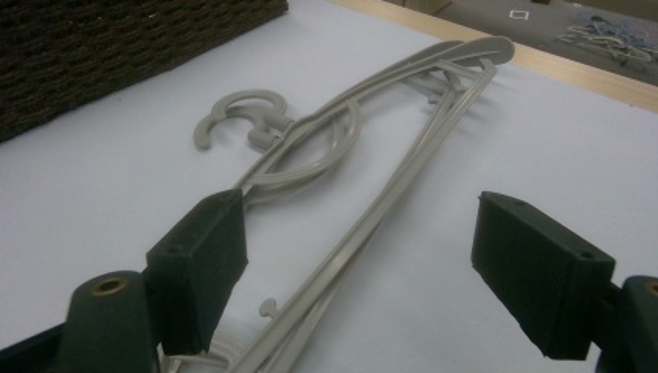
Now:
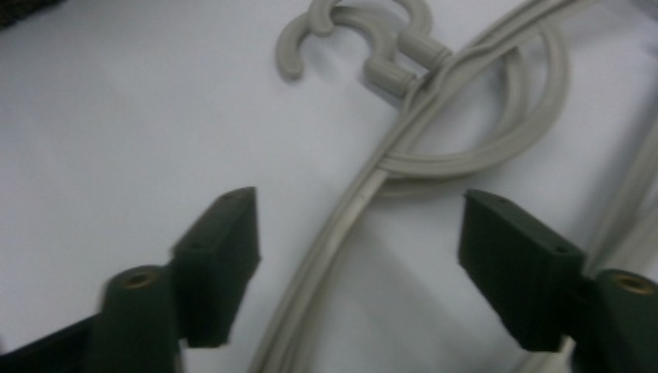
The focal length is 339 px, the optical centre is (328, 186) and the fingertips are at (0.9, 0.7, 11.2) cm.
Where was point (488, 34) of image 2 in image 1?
[317, 110]
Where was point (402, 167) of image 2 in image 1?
[263, 181]
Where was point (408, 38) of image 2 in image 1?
[270, 115]
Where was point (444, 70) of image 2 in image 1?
[288, 128]
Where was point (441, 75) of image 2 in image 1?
[286, 131]
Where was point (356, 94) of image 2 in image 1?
[245, 153]
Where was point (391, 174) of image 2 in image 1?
[258, 188]
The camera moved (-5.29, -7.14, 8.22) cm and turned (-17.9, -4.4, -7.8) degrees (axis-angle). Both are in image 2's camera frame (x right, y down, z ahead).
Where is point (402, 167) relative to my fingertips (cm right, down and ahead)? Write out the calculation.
In image 1: (263, 181)
Lens distortion: small
Without the rotation = (263, 181) rotated by (17.9, 4.4, 7.8) degrees = (296, 64)
Parallax in x = 296 - 402 = -106 px
Pixels from centre = 296 - 328 = -32 px
Depth = (focal length * move right - pixels from centre * move ahead) / parallax = (339 * (-5.29) - (-32) * 8.22) / (-106) = (-1793.31 - (-263.04)) / (-106) = -1530.27 / (-106) = 14.4 cm
Right of the camera = (x - centre x) * depth / focal length = (402 - 328) * 14.4 / 339 = 3.1 cm
Down from the camera = (y - centre y) * depth / focal length = (167 - 186) * 14.4 / 339 = -0.8 cm
From the fingertips = (right, down, depth) - fingertips = (3.1, -0.8, 14.4) - (0.9, 0.7, 11.2) = (2.2, -1.5, 3.2) cm
Would the fingertips close on that exact spot? no
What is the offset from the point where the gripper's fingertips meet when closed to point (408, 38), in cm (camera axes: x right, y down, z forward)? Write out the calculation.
In image 1: (270, 115)
Lens distortion: small
Without the rotation = (270, 115) rotated by (17.9, 4.4, 7.8) degrees = (310, -13)
Parallax in x = 310 - 408 = -98 px
Pixels from centre = 310 - 328 = -18 px
Depth = (focal length * move right - pixels from centre * move ahead) / parallax = (339 * (-5.29) - (-18) * 8.22) / (-98) = (-1793.31 - (-147.96)) / (-98) = -1645.35 / (-98) = 16.8 cm
Right of the camera = (x - centre x) * depth / focal length = (408 - 328) * 16.8 / 339 = 4.0 cm
Down from the camera = (y - centre y) * depth / focal length = (38 - 186) * 16.8 / 339 = -7.3 cm
From the fingertips = (right, down, depth) - fingertips = (4.0, -7.3, 16.8) - (0.9, 0.7, 11.2) = (3.1, -8.0, 5.6) cm
Would the fingertips close on that exact spot? no
